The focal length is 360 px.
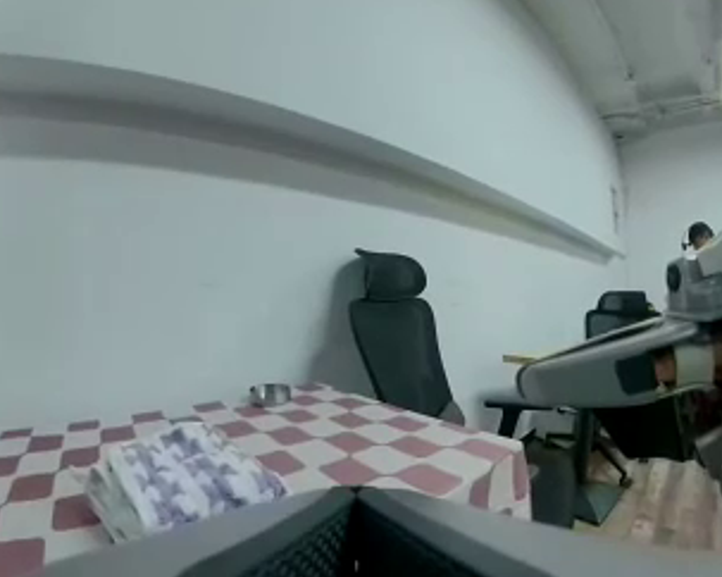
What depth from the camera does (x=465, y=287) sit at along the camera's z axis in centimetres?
158.9

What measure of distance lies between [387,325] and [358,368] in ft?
0.65

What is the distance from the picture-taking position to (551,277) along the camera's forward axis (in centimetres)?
231.2

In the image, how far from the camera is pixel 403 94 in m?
1.16

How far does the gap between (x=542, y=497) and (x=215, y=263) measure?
111.8 centimetres

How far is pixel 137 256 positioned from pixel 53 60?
1.456 feet

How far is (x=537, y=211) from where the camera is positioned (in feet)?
6.23

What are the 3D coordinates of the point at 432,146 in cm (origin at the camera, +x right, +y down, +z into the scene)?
(25.7, -51.1, 124.6)

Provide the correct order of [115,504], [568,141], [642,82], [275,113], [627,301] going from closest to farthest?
[115,504]
[275,113]
[627,301]
[568,141]
[642,82]

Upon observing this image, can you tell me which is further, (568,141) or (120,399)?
(568,141)

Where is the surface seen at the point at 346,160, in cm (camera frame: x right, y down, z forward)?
(-4.6, -42.3, 116.1)

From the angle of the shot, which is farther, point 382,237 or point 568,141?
point 568,141

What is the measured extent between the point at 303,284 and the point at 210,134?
483mm

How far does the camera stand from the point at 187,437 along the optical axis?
398 mm

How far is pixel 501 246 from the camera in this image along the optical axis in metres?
1.84

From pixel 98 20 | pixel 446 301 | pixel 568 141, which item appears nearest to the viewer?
pixel 98 20

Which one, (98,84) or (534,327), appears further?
(534,327)

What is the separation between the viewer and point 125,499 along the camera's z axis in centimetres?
27.7

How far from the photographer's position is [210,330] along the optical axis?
844 mm

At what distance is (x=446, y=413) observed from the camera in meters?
1.13

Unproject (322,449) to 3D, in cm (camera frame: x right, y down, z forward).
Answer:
(-6.1, 26.2, 55.0)

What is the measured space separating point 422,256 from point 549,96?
1.81 meters

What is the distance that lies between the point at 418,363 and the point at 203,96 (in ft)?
3.16
